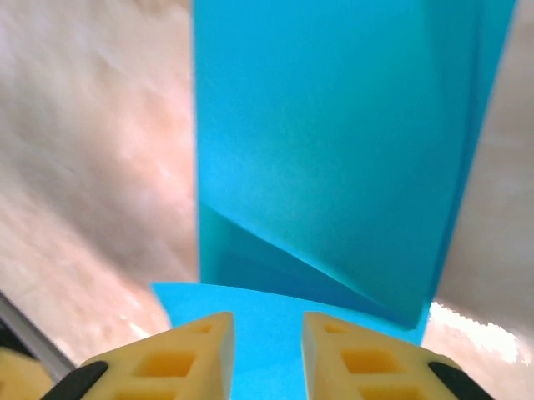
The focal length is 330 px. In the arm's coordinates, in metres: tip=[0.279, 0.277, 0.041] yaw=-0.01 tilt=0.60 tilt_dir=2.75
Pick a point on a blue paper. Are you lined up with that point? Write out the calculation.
Blue paper: at (268, 370)
Going straight down, the gripper lands at: (318, 280)
Error right in the image ~ -0.022 m
Error up in the image ~ -0.052 m
Image right, in the arm's axes = (cos(yaw), sin(yaw)) = (cos(-0.01), sin(-0.01)) = (1.000, -0.010)
Image up, in the arm's axes = (-sin(yaw), cos(yaw)) = (0.010, 1.000)
Move = error right * image right + error up * image up = -0.022 * (1.000, -0.010) + (-0.052) * (0.010, 1.000) = (-0.023, -0.052) m
Target = tip + move = (0.279, 0.277) + (-0.023, -0.052) = (0.256, 0.225) m
Length of the move = sqrt((-0.023)**2 + (-0.052)**2) = 0.057 m
Lined up (within 0.02 m)? 0.057 >= 0.02, so no
